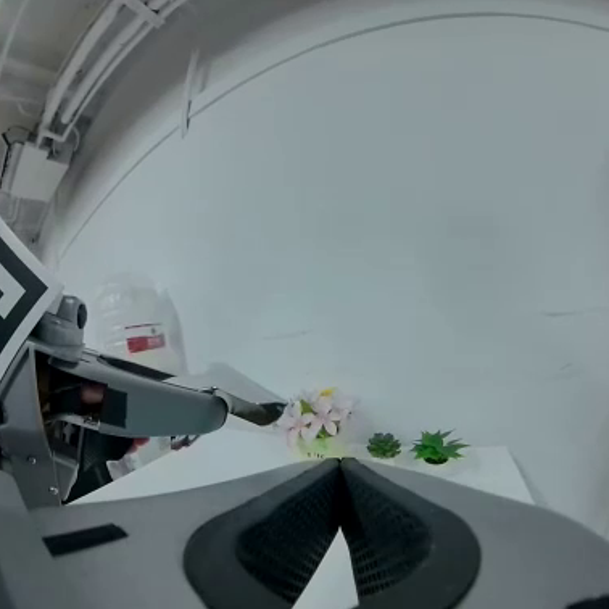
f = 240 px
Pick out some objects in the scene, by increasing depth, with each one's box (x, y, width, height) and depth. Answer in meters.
green succulent plant: [412, 430, 55, 34]; 0.431 m
green succulent plant: [367, 433, 34, 26]; 0.484 m

